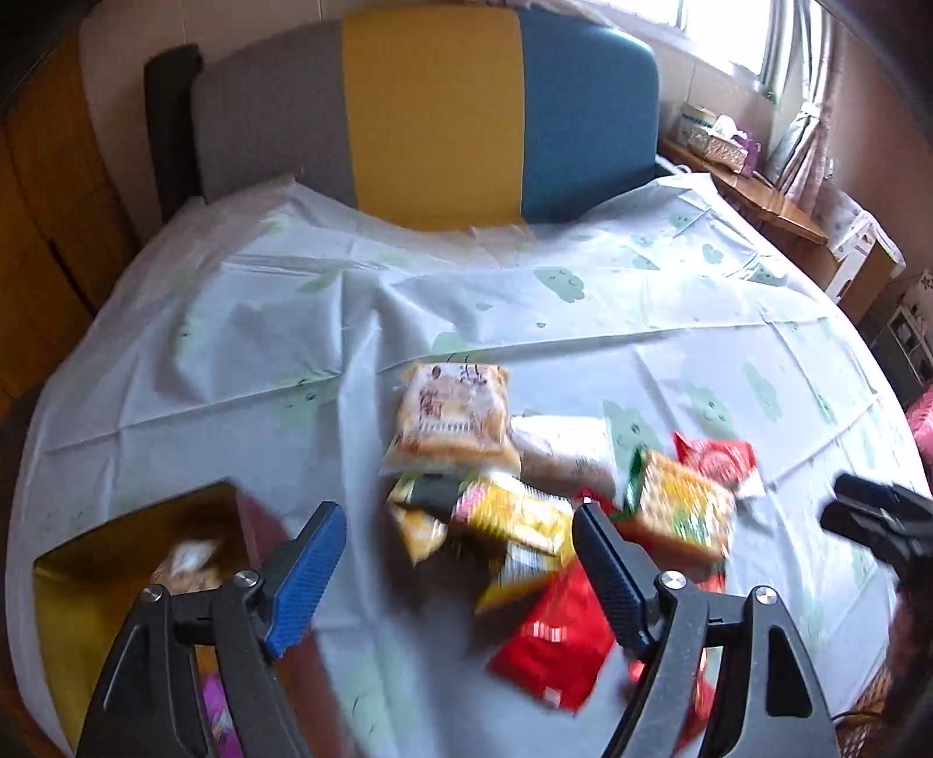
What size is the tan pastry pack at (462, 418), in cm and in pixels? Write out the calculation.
Physical span ≈ 6.5 cm
Edge pixels: (396, 417), (510, 419)
Span in pixels = √((510 - 396)² + (419 - 417)²) = 114 px
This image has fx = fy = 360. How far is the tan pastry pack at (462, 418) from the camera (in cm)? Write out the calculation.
Depth = focal length · physical span / span in pixels = 360 · 6.5 / 114 = 20.5 cm
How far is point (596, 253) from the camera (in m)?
0.56
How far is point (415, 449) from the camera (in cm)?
18.9
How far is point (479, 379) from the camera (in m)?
0.22
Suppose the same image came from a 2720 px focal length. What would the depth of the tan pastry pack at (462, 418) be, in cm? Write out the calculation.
Depth = focal length · physical span / span in pixels = 2720 · 6.5 / 114 = 155.1 cm
